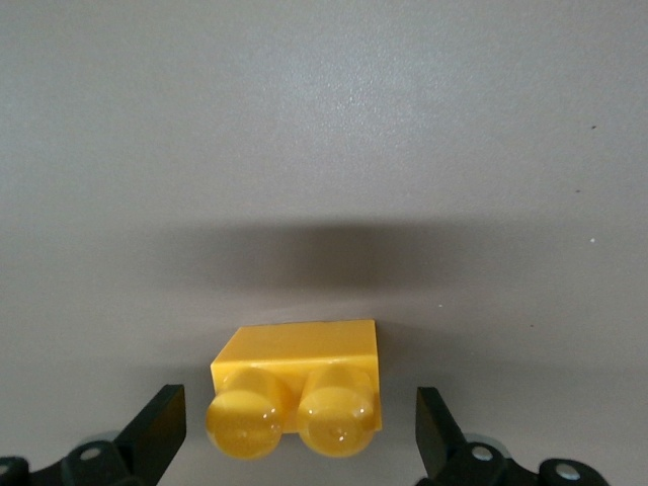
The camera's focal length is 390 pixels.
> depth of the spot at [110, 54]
16.3 cm
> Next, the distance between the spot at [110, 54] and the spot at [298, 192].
9.7 cm
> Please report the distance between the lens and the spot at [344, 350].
14.7 cm
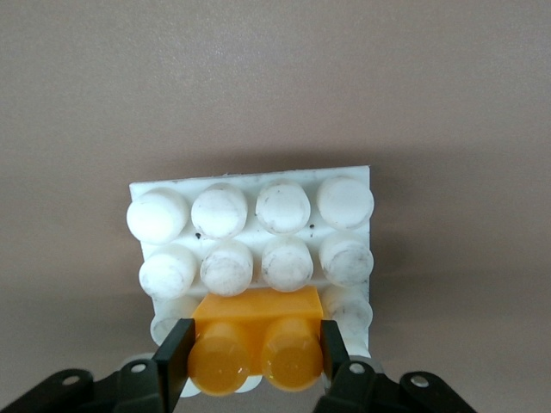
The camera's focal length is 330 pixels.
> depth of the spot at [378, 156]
18.4 cm
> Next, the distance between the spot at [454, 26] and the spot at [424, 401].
17.1 cm
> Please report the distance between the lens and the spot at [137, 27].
16.2 cm
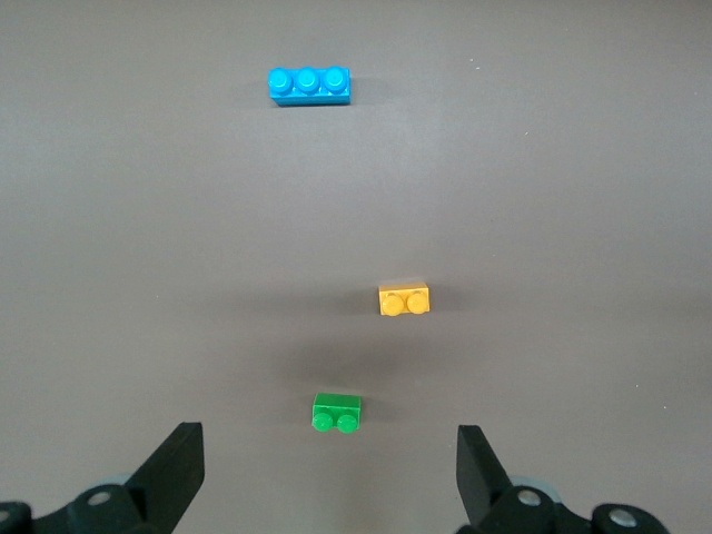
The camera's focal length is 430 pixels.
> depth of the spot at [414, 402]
60.8 cm
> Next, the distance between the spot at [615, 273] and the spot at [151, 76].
65.7 cm
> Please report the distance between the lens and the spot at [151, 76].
54.1 cm
